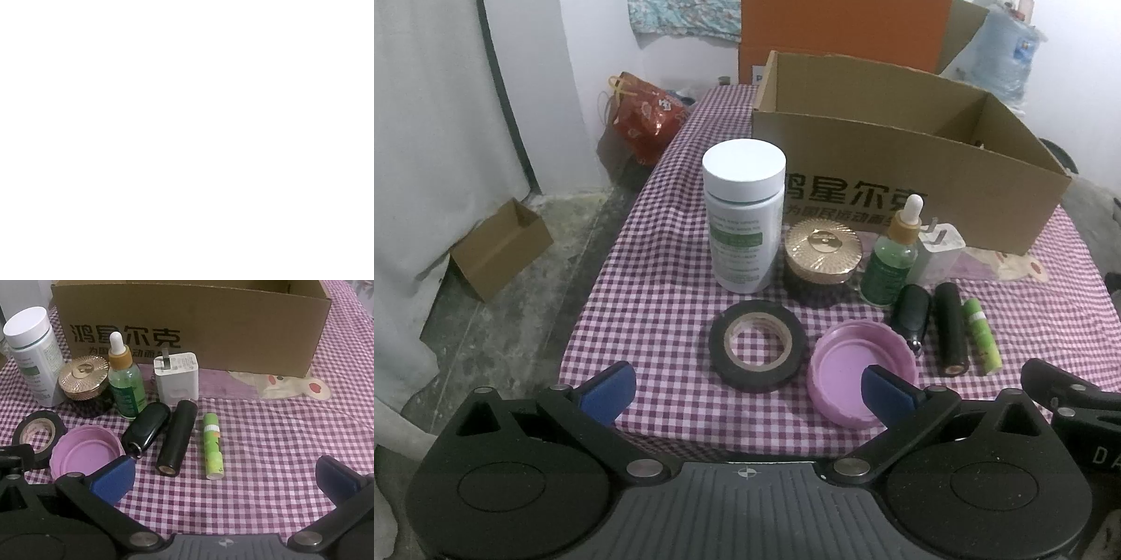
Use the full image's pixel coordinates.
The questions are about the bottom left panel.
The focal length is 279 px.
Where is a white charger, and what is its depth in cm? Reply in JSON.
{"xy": [176, 377], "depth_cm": 25.2}
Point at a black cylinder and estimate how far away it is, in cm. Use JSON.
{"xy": [177, 437], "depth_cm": 23.4}
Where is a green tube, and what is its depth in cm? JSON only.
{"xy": [213, 446], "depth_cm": 23.5}
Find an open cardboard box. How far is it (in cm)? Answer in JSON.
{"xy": [190, 330], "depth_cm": 28.0}
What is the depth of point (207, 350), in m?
0.30
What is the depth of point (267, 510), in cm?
21.0
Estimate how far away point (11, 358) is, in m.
0.31
